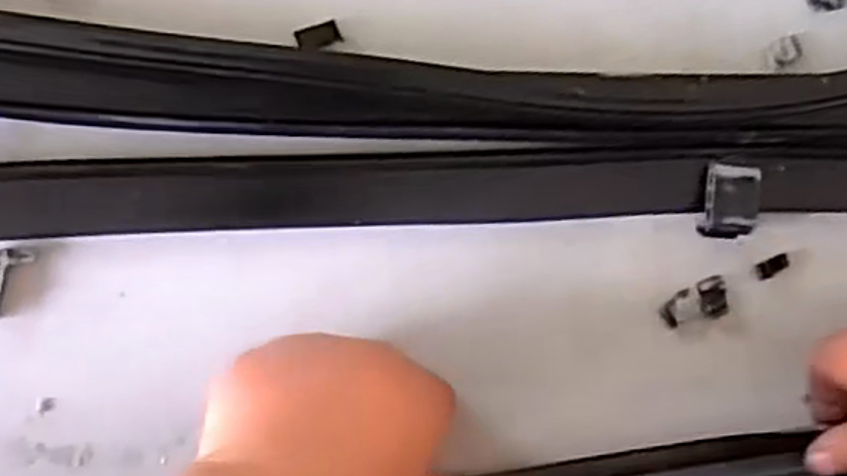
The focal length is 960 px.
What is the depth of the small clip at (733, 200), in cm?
41.3
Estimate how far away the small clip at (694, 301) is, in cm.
41.6
